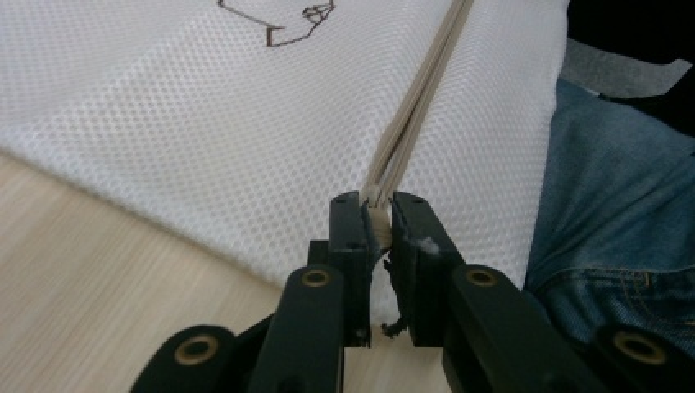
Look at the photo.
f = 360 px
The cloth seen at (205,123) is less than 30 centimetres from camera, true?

yes

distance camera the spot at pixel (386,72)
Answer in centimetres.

20.5 centimetres

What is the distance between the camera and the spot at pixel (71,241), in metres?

0.138 metres

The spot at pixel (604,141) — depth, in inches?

10.3 inches

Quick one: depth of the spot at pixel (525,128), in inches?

7.6 inches

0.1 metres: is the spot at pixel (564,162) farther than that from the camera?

yes

